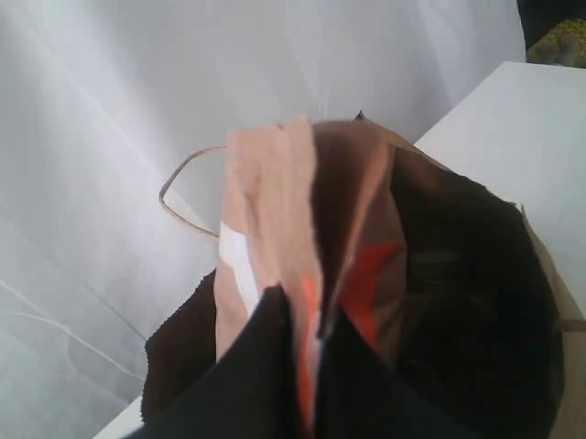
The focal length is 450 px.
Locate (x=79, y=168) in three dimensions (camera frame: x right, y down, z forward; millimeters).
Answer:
(-246, -35, 526)

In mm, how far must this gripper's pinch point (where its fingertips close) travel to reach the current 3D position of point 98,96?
465

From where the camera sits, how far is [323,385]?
0.074 m

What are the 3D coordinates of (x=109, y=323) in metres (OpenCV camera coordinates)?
(-0.247, 0.168, 0.614)

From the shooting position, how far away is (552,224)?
502 mm

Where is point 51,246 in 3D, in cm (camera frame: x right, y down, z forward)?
(-28.6, 5.6, 54.1)

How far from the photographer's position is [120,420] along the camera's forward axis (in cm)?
54.5

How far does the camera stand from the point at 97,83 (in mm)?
499

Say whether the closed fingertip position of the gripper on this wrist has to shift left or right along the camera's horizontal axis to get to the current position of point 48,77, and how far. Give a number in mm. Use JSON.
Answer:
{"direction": "left", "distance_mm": 257}

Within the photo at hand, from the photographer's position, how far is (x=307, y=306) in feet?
0.325

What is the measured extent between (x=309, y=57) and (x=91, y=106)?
297 mm

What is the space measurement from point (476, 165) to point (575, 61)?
1130 millimetres

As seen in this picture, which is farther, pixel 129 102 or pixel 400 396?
pixel 129 102

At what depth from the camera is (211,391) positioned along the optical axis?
71 millimetres

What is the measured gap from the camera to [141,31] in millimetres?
500

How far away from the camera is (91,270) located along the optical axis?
57.8 centimetres

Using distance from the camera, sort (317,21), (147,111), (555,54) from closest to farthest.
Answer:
(147,111)
(317,21)
(555,54)

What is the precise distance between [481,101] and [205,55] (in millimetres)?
444

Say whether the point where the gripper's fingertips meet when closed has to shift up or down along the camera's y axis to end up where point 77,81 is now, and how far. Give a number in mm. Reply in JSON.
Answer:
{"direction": "up", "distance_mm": 158}

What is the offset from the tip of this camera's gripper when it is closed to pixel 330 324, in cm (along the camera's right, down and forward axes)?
(0.6, -0.6, -2.6)

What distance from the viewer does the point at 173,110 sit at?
1.804 ft

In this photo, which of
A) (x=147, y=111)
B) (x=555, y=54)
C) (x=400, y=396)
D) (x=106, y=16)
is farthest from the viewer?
(x=555, y=54)

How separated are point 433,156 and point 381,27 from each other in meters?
0.211

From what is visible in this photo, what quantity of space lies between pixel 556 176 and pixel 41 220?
61.0cm

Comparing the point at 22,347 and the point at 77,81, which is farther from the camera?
the point at 22,347

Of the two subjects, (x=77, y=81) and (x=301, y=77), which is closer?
(x=77, y=81)

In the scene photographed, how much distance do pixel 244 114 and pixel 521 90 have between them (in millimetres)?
431
